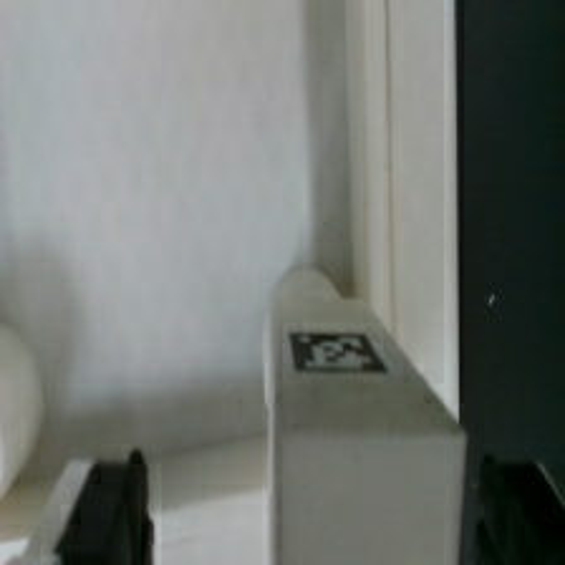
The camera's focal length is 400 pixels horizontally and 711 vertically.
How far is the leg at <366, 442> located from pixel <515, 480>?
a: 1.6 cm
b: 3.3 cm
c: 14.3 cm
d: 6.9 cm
b
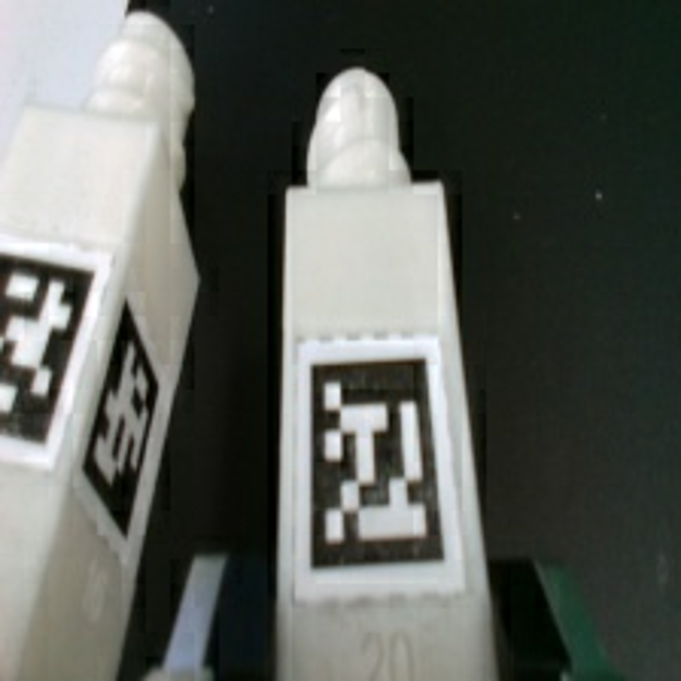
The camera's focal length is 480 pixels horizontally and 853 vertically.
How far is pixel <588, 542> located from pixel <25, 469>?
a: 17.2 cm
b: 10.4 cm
b
